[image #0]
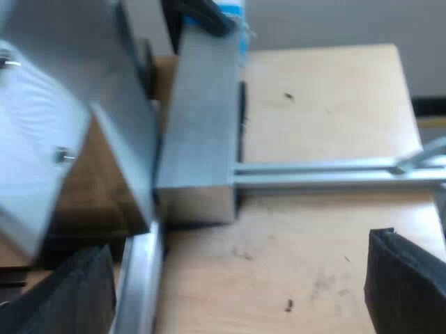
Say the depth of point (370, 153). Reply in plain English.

The depth is 528 mm.

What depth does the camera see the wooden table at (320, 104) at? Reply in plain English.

585 mm or so.

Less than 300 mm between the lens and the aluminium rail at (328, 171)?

No

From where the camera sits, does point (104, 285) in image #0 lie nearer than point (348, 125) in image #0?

Yes

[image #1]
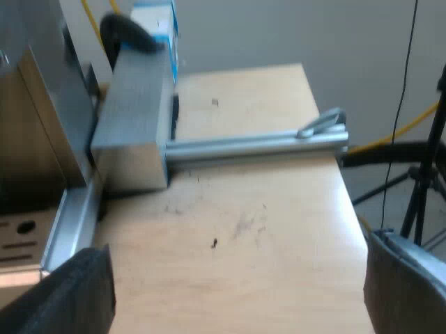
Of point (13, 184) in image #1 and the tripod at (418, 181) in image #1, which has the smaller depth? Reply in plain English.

Point (13, 184) in image #1.

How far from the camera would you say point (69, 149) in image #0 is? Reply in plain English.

Estimated at 266 mm.

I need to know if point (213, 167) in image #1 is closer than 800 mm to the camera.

Yes

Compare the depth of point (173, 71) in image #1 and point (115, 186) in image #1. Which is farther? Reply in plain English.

That would be point (173, 71) in image #1.

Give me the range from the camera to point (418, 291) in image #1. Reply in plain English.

Roughly 83 mm from the viewpoint.

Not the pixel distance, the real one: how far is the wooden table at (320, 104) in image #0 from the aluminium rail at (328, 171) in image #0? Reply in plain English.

Roughly 135 mm in a straight line.

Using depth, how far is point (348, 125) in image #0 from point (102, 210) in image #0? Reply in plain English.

approx 332 mm

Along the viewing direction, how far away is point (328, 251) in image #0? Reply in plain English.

Maybe 459 mm.

